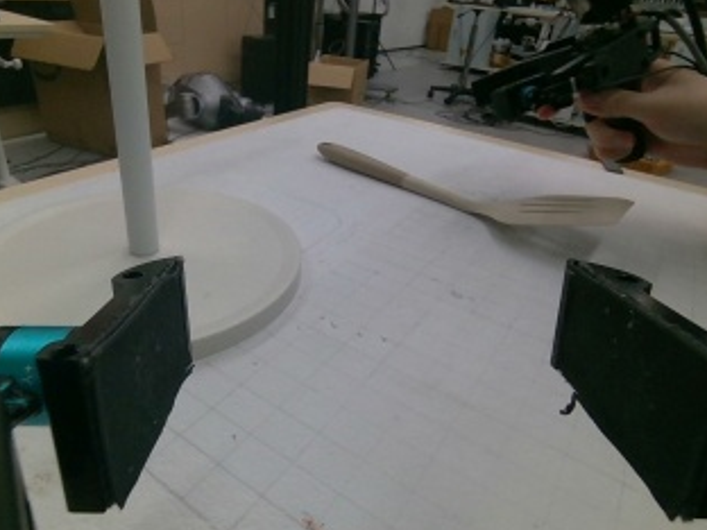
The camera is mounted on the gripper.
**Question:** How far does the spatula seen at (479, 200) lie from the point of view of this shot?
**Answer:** 48.3 cm.

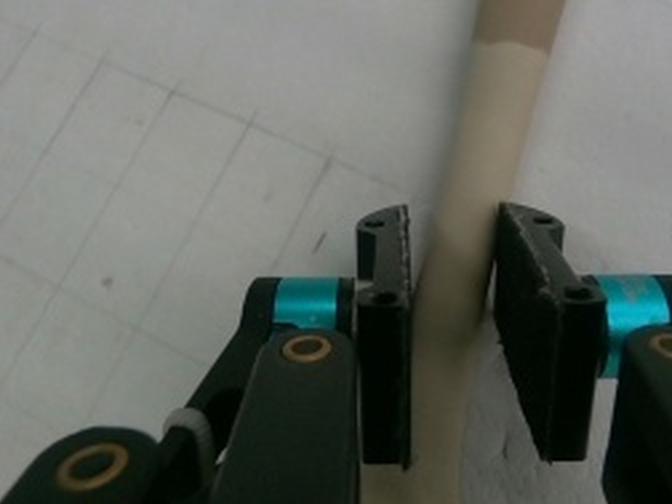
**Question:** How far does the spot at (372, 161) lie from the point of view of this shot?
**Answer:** 11.8 cm.

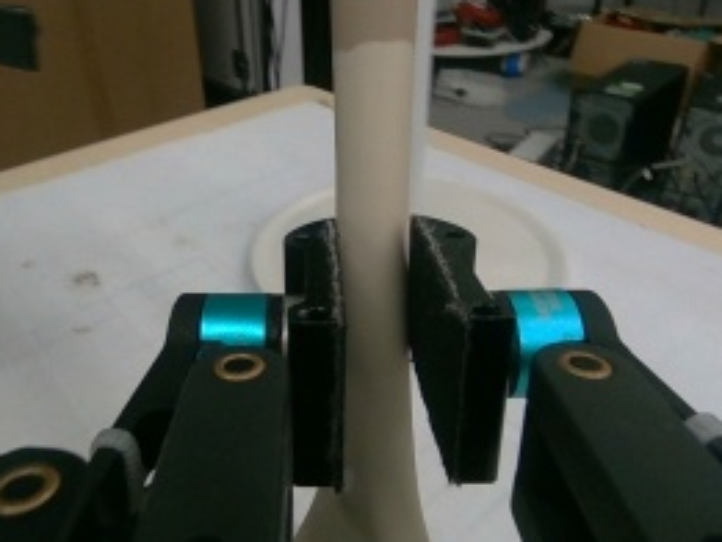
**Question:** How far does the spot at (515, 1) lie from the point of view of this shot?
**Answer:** 323.1 cm.

